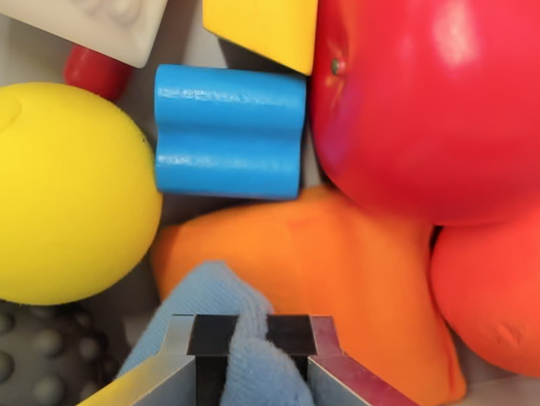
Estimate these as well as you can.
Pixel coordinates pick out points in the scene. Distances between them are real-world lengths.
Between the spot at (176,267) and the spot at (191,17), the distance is 8 centimetres.
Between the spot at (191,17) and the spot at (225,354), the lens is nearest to the spot at (225,354).
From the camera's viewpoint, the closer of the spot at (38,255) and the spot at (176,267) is the spot at (38,255).
